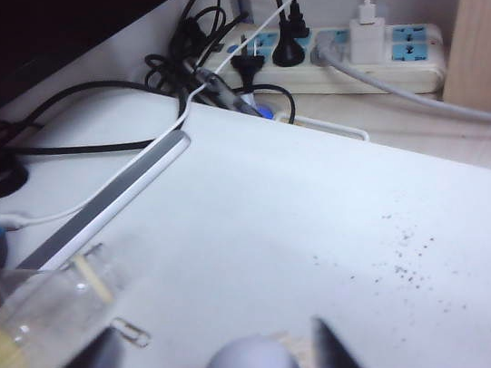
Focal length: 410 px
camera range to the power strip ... 41.8 cm.
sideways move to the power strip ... Right by 16.6 cm.
